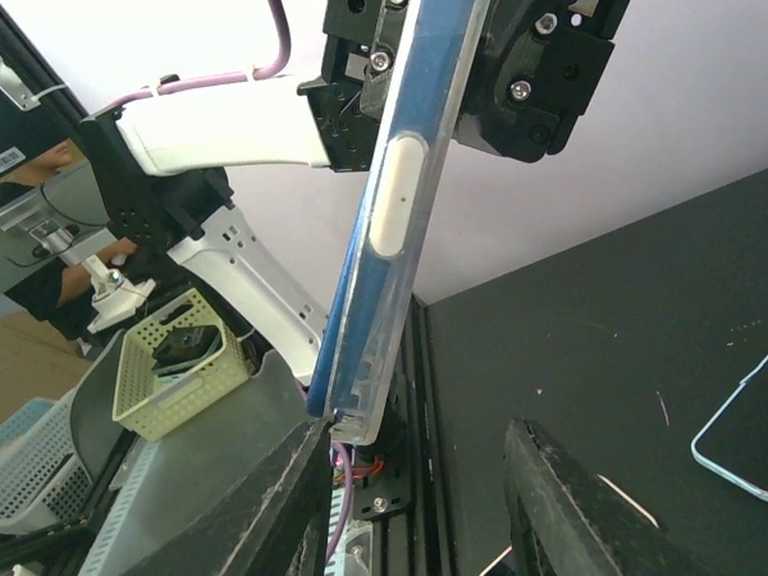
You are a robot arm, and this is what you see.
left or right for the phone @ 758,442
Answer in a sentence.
Relative to the end effector, the phone @ 758,442 falls on the right.
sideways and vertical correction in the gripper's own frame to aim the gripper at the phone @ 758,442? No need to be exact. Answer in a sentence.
The alignment correction needed for the phone @ 758,442 in the gripper's own frame is 289 millimetres right and 239 millimetres down.
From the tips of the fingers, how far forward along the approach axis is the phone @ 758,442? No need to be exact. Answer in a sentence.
Along the tool axis, the phone @ 758,442 sits beyond the tool tip by 244 millimetres.
